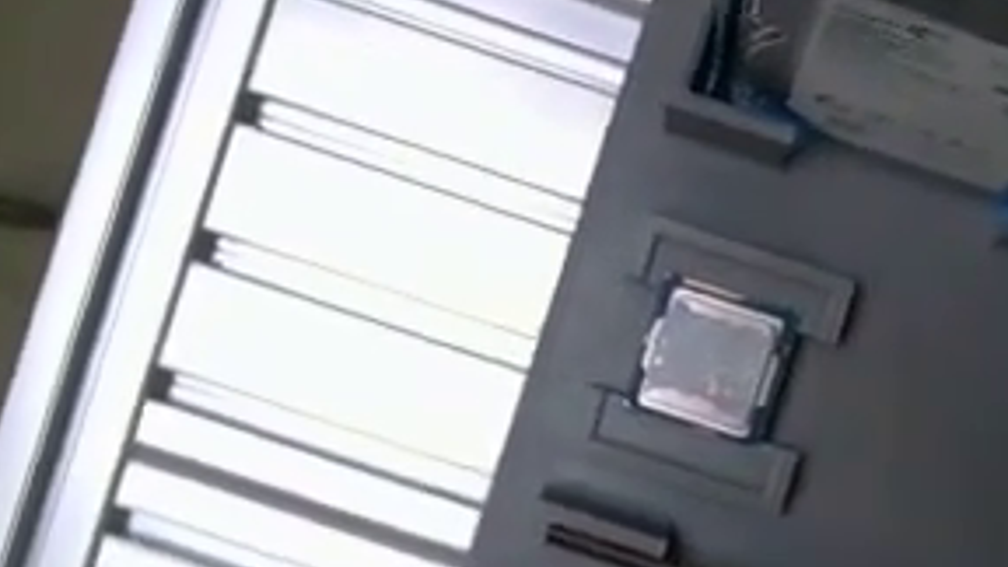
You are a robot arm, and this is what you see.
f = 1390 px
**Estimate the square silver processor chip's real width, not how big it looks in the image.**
3.5 cm

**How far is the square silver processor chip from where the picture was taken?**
35.9 cm

